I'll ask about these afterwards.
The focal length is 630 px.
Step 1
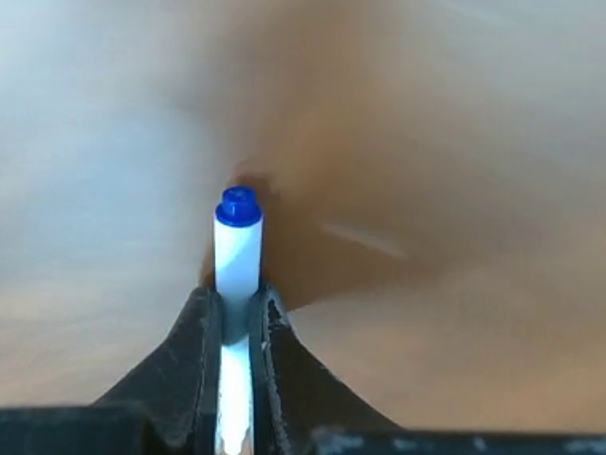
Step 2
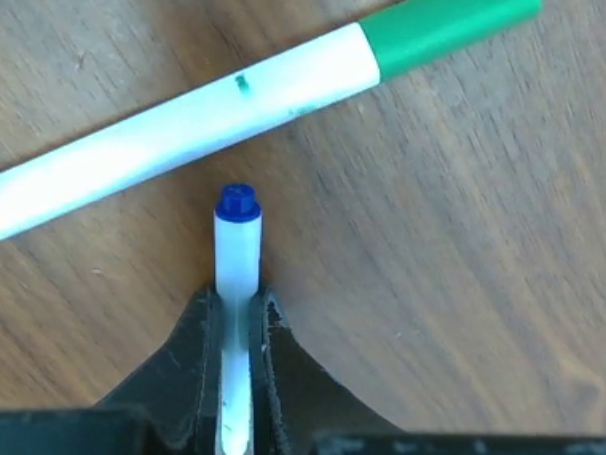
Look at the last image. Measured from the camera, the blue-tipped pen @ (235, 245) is 129 mm away.
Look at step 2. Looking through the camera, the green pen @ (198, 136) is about 121 mm away.
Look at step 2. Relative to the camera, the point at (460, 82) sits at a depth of 129 mm.
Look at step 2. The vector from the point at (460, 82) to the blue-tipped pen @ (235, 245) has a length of 56 mm.
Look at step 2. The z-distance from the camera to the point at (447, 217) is 144 mm.
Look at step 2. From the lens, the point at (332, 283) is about 150 mm away.
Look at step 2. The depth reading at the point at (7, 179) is 123 mm.
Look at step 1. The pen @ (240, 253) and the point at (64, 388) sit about 75 mm from each other.
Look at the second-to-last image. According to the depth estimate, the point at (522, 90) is 116 mm from the camera.
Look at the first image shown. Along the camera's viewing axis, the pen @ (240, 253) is 130 mm out.
